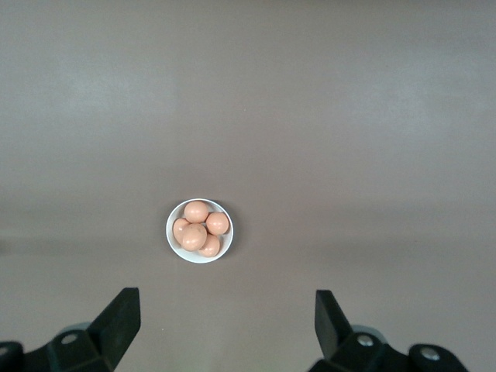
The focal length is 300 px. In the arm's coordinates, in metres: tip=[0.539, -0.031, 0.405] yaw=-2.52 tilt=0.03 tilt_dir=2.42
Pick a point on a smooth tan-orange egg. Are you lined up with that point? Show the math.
Smooth tan-orange egg: pixel (211, 248)
Where the gripper would land: (240, 188)
Offset right in the picture ≈ -0.054 m
Offset up in the picture ≈ -0.099 m
Picture right, in the arm's axes = (cos(yaw), sin(yaw)) = (cos(-2.52), sin(-2.52)) = (-0.813, -0.582)
Picture up, in the arm's axes = (-sin(yaw), cos(yaw)) = (0.582, -0.813)
Move = offset right * picture right + offset up * picture up = -0.054 * (-0.813, -0.582) + (-0.099) * (0.582, -0.813) = (-0.014, 0.112) m
New position = tip + move = (0.539, -0.031) + (-0.014, 0.112) = (0.525, 0.081) m
Distance to move = sqrt((-0.014)^2 + 0.112^2) = 0.113 m
Lined up (within 0.02 m)? 0.113 >= 0.02, so no
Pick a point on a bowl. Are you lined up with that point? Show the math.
Bowl: pixel (195, 257)
Where the gripper would land: (240, 188)
Offset right in the picture ≈ -0.086 m
Offset up in the picture ≈ -0.123 m
Picture right, in the arm's axes = (cos(yaw), sin(yaw)) = (cos(-2.52), sin(-2.52)) = (-0.813, -0.582)
Picture up, in the arm's axes = (-sin(yaw), cos(yaw)) = (0.582, -0.813)
Move = offset right * picture right + offset up * picture up = -0.086 * (-0.813, -0.582) + (-0.123) * (0.582, -0.813) = (-0.002, 0.150) m
New position = tip + move = (0.539, -0.031) + (-0.002, 0.150) = (0.537, 0.119) m
Distance to move = sqrt((-0.002)^2 + 0.150^2) = 0.150 m
Lined up (within 0.02 m)? 0.150 >= 0.02, so no
